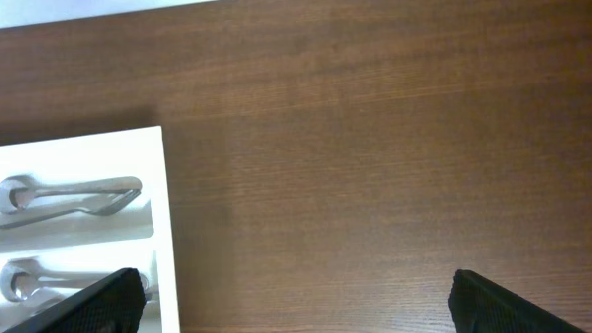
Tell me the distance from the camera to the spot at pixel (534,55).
Approximately 0.374 metres

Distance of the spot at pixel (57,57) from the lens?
Approximately 0.411 metres

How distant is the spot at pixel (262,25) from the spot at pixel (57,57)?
Approximately 0.271 metres

